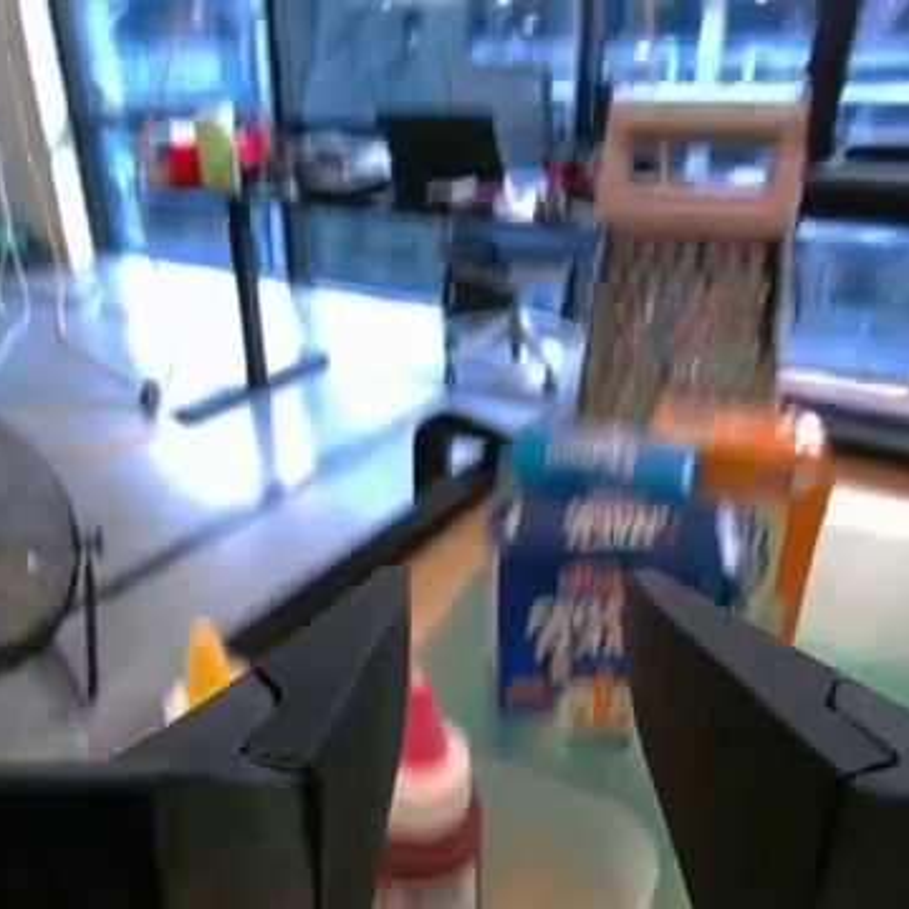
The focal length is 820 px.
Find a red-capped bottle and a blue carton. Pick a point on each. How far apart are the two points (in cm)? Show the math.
Red-capped bottle: pixel (435, 816), depth ≈ 21.0 cm
Blue carton: pixel (587, 539), depth ≈ 25.8 cm
Gap across the image ≈ 8.2 cm
Depth gap = 25.8 − 21.0 = 4.8 cm
Distance = √(gap across the image² + depth gap²) = √(8.2² + 4.8²) = 9.5 cm
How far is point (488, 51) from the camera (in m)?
3.200
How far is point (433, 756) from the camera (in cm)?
21.2
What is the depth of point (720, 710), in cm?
7.6
